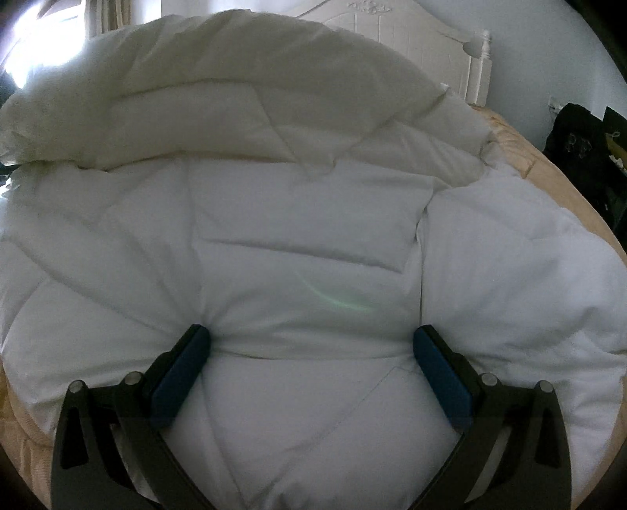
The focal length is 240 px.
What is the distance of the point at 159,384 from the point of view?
0.065 m

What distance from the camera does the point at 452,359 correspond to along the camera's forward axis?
0.255ft

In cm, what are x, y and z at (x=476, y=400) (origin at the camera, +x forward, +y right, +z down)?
(5.5, 5.7, 4.7)

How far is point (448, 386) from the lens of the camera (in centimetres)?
7.1

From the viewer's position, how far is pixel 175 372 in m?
0.076

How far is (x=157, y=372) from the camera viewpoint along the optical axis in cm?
7.0

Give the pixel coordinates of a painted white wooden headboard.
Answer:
(431, 43)

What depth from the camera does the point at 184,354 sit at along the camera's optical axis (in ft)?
0.278

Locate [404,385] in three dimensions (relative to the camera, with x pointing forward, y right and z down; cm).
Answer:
(9.6, 4.6, 5.9)

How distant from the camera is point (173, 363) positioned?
0.252 feet

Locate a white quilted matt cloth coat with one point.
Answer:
(313, 243)

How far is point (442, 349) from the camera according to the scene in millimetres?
86
